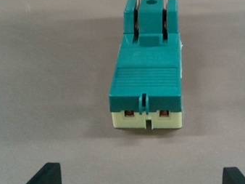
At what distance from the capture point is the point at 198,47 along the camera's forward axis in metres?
0.245

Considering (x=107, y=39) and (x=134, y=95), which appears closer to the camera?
(x=134, y=95)

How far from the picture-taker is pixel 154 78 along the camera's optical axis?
173mm

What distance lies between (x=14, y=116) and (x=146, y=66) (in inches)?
3.85

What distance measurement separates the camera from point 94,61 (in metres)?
0.247

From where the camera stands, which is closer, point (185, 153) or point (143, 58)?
point (185, 153)

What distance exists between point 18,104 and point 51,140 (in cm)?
4.8

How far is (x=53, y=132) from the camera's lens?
0.190 m

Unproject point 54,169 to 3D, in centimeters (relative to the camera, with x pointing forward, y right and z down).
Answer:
(15.1, -3.4, 3.9)

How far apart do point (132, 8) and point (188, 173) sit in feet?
0.415

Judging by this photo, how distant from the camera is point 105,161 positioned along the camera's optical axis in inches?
6.61

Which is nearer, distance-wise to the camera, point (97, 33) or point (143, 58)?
point (143, 58)

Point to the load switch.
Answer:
(147, 71)

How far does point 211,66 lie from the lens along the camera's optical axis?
0.223 metres

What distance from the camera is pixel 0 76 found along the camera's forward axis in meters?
0.245

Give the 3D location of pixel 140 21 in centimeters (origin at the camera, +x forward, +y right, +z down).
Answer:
(20.8, 1.4, -5.3)

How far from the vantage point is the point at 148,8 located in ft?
0.687

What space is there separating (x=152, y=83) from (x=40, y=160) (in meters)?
0.080
